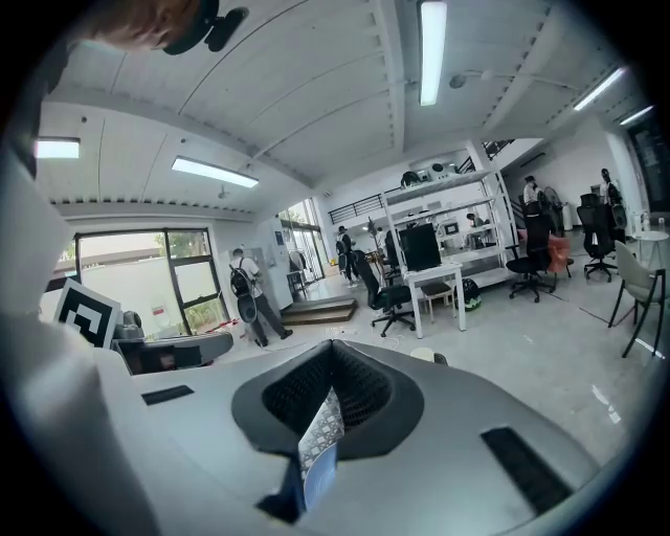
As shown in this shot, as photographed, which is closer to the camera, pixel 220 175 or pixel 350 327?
pixel 220 175

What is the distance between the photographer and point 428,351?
1.524 ft

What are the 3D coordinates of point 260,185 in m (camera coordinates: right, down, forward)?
(-1.371, -1.455, 2.580)

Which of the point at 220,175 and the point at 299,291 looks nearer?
the point at 220,175

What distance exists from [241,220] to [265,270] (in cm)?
132.4

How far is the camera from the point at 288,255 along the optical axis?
4869mm

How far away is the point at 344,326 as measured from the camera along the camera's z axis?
2.434 m

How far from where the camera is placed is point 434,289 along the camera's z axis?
1831 millimetres

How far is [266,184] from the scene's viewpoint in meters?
2.611

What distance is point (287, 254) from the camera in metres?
4.819

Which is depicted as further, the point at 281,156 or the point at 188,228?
the point at 188,228

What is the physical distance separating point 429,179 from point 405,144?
2.701ft

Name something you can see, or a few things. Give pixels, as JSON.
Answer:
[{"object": "plate", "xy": [317, 472]}]

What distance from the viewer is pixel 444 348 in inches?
49.21

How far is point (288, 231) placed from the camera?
5242 millimetres

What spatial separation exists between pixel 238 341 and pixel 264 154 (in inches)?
119.97

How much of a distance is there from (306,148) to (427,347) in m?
2.971

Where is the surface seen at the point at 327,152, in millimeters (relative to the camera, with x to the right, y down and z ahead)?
(-120, -1816, 2236)
